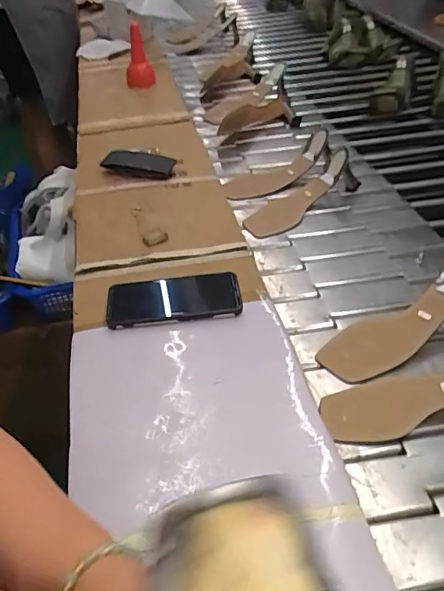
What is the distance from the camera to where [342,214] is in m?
0.863

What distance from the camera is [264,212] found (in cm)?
86.9

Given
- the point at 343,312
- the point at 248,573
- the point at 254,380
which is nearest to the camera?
the point at 248,573

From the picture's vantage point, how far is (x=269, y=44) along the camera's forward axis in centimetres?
191.4

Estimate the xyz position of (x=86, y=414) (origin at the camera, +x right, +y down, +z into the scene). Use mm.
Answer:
(-146, 127, 516)

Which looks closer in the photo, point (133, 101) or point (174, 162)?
point (174, 162)

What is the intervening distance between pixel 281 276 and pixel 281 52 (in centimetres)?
131.8

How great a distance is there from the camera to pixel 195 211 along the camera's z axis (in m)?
0.806

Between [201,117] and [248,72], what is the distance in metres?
0.246

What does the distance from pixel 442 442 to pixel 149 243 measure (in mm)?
450

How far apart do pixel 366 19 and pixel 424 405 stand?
127.7 cm

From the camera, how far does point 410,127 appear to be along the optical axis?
3.663ft

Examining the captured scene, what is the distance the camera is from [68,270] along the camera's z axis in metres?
0.950

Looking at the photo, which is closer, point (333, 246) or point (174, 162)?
point (333, 246)

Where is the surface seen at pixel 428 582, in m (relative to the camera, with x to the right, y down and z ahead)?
(0.171, 0.239, 0.411)

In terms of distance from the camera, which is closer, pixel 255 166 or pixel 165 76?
pixel 255 166

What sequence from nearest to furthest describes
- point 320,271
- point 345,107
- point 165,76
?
point 320,271, point 345,107, point 165,76

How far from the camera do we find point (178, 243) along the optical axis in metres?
0.714

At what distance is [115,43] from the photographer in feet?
4.754

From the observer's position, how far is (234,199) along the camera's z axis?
0.901 meters

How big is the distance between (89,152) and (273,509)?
890 millimetres

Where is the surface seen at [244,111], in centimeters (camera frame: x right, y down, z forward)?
(4.5, -39.3, 111.4)

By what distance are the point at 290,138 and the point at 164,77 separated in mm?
428
